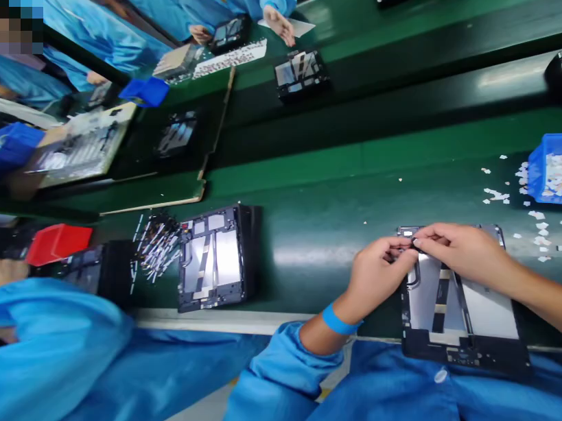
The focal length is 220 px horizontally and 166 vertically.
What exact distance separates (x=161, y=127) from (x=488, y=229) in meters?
1.039

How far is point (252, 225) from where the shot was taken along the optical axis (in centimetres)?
51.2

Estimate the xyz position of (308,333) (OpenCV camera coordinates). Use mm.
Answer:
(38, 229, 308)

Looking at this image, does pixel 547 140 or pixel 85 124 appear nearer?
pixel 547 140

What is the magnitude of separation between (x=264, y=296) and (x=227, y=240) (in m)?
0.166

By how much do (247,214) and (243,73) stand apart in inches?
26.45

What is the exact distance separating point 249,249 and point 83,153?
3.505 ft

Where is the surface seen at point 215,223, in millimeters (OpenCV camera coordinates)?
(-129, 36, 530)

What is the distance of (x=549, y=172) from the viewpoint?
0.240 meters

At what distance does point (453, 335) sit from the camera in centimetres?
24.1

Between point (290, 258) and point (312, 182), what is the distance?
226mm

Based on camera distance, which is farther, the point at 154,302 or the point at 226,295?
the point at 154,302

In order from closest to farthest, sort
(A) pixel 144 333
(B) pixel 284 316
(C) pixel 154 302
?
(B) pixel 284 316 → (C) pixel 154 302 → (A) pixel 144 333

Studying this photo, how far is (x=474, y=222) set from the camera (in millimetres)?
286

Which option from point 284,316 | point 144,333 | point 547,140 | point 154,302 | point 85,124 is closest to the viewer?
point 547,140

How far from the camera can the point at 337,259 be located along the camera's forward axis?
1.307 ft

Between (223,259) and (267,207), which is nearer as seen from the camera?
(223,259)

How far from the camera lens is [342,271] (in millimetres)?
388

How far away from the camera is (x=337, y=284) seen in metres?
0.385

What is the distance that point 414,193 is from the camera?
0.358 metres

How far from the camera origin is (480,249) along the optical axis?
0.201 m

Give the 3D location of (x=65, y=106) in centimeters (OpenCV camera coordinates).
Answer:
(-104.6, -70.5, 150.7)

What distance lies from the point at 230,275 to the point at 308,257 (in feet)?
0.491
